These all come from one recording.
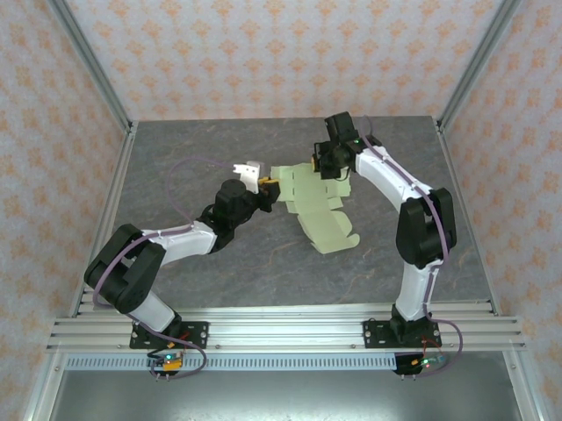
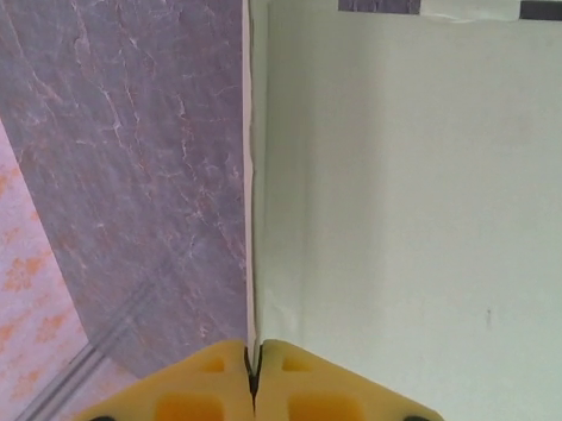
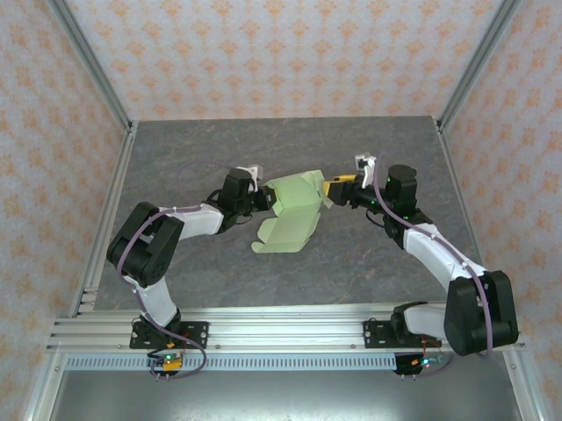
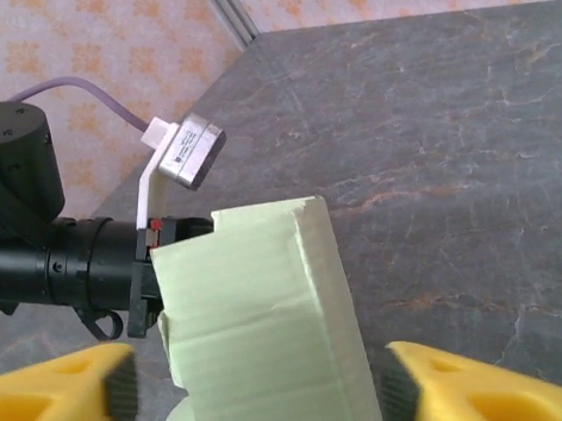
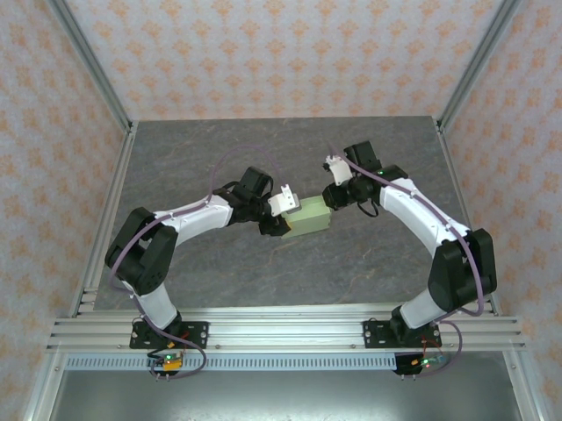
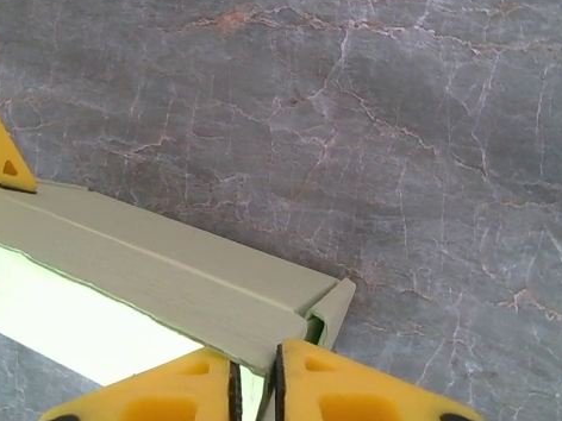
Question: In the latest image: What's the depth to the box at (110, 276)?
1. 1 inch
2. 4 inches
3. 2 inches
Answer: 2

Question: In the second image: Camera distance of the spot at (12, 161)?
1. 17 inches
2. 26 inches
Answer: 1

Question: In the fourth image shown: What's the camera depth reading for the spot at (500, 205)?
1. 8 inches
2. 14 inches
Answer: 2

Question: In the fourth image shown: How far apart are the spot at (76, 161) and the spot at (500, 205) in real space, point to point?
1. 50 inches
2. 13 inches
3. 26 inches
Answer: 3

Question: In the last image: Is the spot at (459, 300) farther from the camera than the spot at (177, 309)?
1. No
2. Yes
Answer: 2

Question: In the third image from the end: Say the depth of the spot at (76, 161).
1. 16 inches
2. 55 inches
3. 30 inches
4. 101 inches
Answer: 3

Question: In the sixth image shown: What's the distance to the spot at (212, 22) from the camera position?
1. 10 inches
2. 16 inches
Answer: 1

